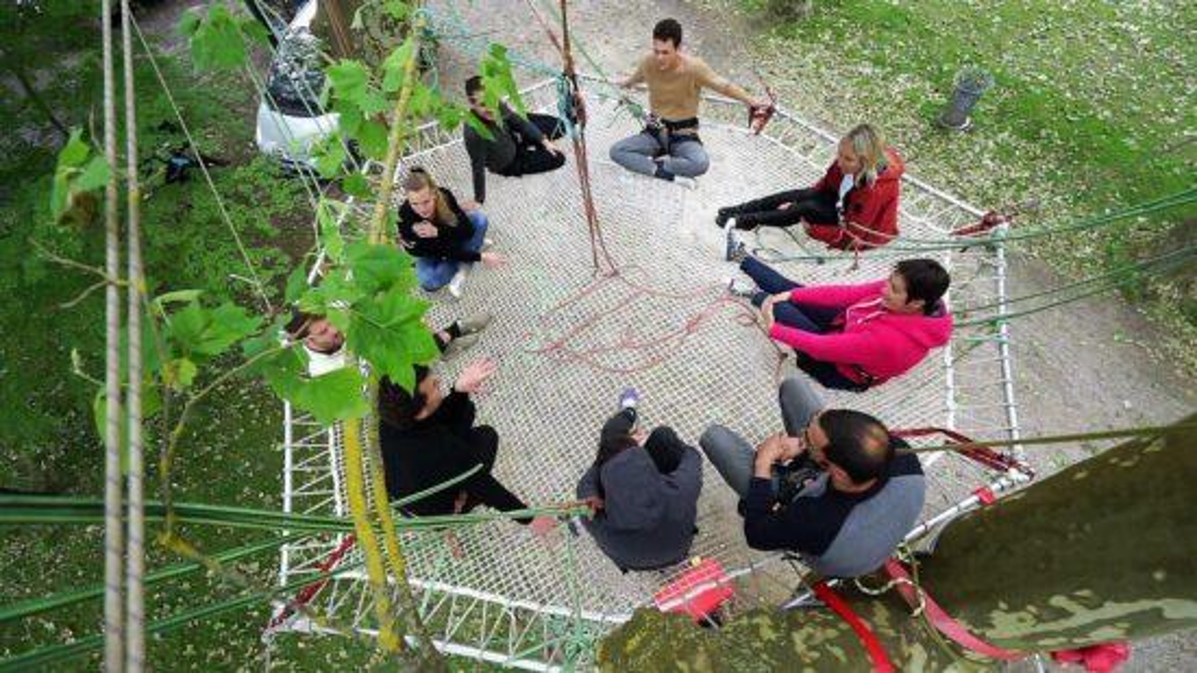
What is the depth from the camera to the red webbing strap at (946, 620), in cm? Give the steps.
Edges: (885, 563), (1012, 660)
True span across the view ≈ 44.8 cm
Span in the image = √((1012 − 885)² + (660 − 563)²) = 160 px
Focal length ≈ 690 px
Depth = focal length × true span / span in the image = 690 × 44.8 / 160 = 193.2 cm
